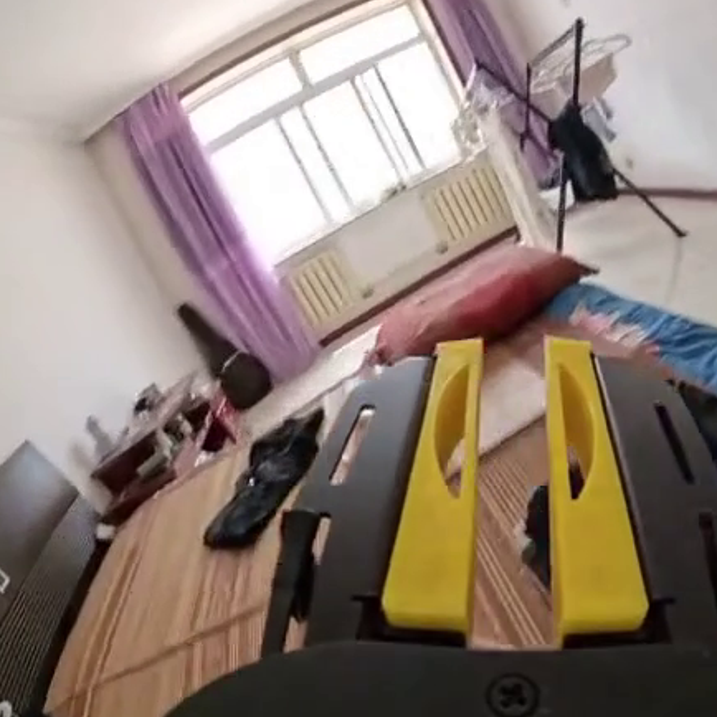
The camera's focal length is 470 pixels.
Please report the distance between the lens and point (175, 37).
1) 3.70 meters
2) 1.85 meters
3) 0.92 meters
1
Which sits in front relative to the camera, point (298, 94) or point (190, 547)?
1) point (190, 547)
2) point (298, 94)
1
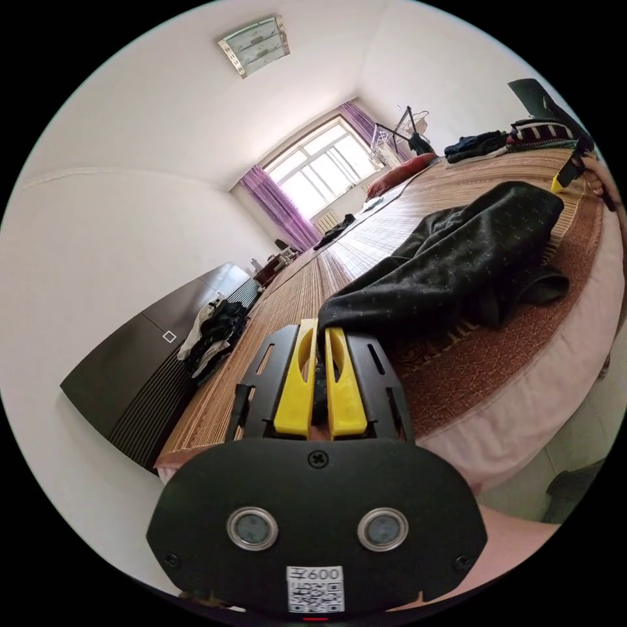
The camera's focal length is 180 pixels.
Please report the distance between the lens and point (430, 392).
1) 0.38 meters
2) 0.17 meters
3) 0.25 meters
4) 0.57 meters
2
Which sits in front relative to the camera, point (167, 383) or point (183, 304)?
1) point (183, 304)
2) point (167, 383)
2
